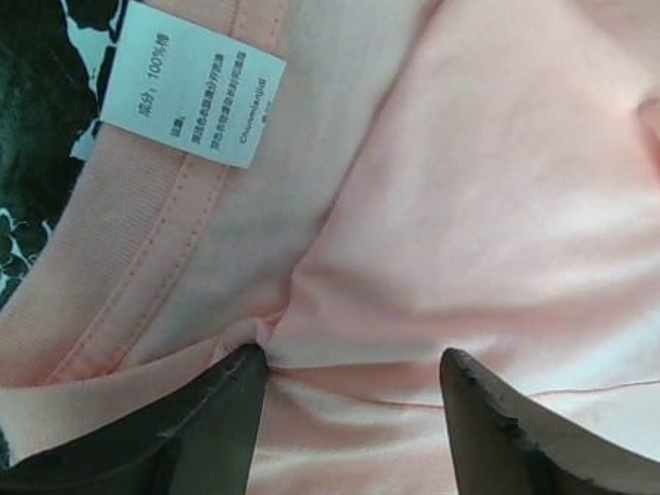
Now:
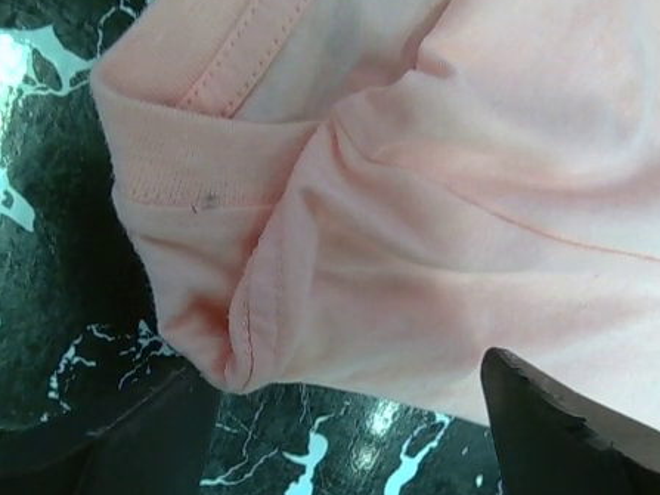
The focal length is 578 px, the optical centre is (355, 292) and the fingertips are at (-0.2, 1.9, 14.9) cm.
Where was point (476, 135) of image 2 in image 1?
[355, 337]
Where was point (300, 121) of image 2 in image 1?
[196, 344]
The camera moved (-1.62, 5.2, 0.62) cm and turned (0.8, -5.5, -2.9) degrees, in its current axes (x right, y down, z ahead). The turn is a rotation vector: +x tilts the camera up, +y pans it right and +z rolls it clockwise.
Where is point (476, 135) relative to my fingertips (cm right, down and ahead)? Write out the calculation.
In image 1: (355, 337)
Lens distortion: small
Without the rotation = (355, 337) rotated by (-0.8, 5.5, 2.9) degrees = (408, 347)
Parallax in y = 347 − 135 = 212 px
Pixels from centre = 347 − 292 = 55 px
Depth = (focal length × move down − pixels from centre × move ahead) ÷ parallax = (578 × 5.2 − 55 × 0.62) ÷ 212 = (3005.6 − 34.1) ÷ 212 = 2971.5 ÷ 212 = 14.0 cm
Right of the camera = (x − centre x) × depth ÷ focal length = (476 − 355) × 14.0 ÷ 578 = 2.9 cm
Down from the camera = (y − centre y) × depth ÷ focal length = (135 − 292) × 14.0 ÷ 578 = -3.8 cm
From the fingertips = (right, down, depth) − fingertips = (2.9, -3.8, 14.0) − (-0.2, 1.9, 14.9) = (3.1, -5.7, -0.9) cm
Would the fingertips close on that exact spot? no
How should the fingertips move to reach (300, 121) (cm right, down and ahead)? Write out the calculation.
In image 1: (196, 344)
Lens distortion: small
Without the rotation = (196, 344) rotated by (-0.8, 5.5, 2.9) degrees = (252, 344)
Parallax in y = 344 − 121 = 223 px
Pixels from centre = 344 − 292 = 52 px
Depth = (focal length × move down − pixels from centre × move ahead) ÷ parallax = (578 × 5.2 − 52 × 0.62) ÷ 223 = (3005.6 − 32.24) ÷ 223 = 2973.36 ÷ 223 = 13.3 cm
Right of the camera = (x − centre x) × depth ÷ focal length = (300 − 355) × 13.3 ÷ 578 = -1.3 cm
Down from the camera = (y − centre y) × depth ÷ focal length = (121 − 292) × 13.3 ÷ 578 = -3.9 cm
From the fingertips = (right, down, depth) − fingertips = (-1.3, -3.9, 13.3) − (-0.2, 1.9, 14.9) = (-1.1, -5.8, -1.6) cm
Would the fingertips close on that exact spot? no
